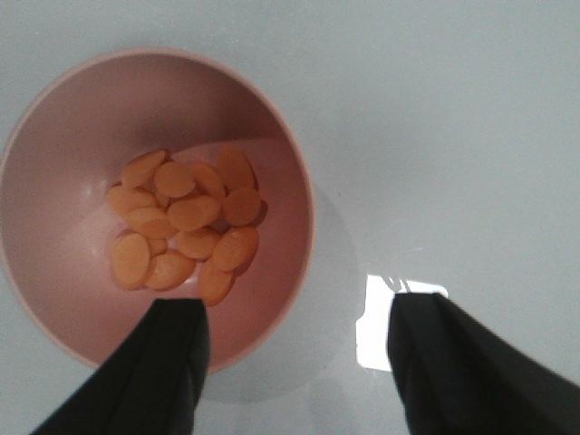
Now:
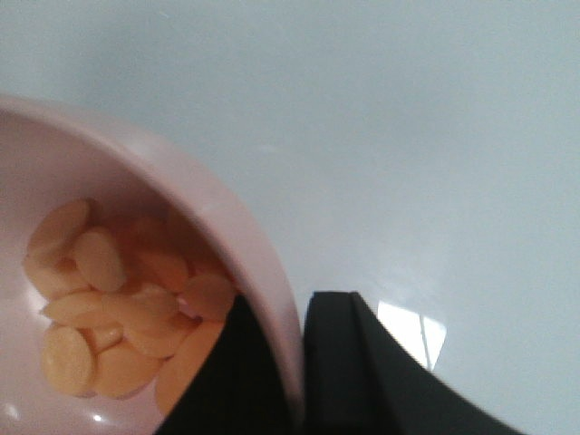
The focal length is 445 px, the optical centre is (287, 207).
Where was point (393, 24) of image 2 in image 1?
out of view
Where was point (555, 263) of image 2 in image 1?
[449, 62]
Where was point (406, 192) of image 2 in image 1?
[291, 20]
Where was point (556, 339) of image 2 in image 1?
[466, 141]
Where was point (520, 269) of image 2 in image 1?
[416, 76]
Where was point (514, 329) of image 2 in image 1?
[422, 139]
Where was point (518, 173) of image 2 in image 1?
out of view
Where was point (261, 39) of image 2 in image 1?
out of view
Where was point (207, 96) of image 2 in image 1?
out of view
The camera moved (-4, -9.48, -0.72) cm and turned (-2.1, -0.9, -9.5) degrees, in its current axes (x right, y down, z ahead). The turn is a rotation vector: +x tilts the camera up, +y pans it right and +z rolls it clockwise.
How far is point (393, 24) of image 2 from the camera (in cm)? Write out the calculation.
In image 1: out of view, so can't triangulate
Estimated depth ≈ 22.8 cm
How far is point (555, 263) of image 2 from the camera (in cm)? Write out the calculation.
In image 1: (449, 62)
Lens distortion: small
With the camera's turn undone = (449, 62) rotated by (2.1, 0.9, 9.5) degrees = (482, 73)
Parallax in y = 73 - 263 = -190 px
Pixels from centre = 73 - 207 = -134 px
Depth = (focal length · move down - pixels from centre · move ahead) / parallax = (445 · (-9.48) - (-134) · (-0.72)) / (-190) = (-4218.6 - 96.48) / (-190) = -4315.08 / (-190) = 22.7 cm
